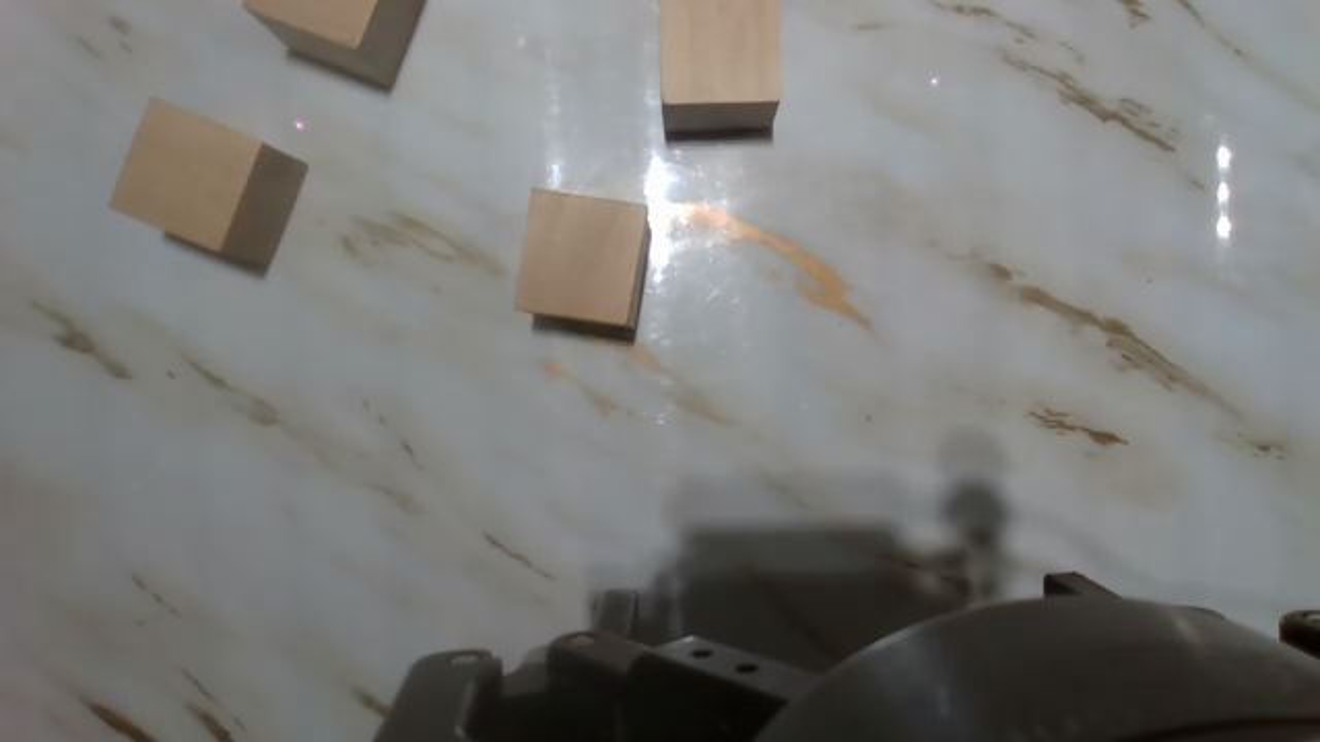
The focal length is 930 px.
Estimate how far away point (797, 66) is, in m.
0.423
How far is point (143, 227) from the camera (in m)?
0.425
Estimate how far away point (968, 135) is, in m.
0.423
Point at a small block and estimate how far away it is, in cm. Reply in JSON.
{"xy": [716, 31], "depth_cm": 37.5}
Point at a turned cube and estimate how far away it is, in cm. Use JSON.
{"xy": [351, 34], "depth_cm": 37.5}
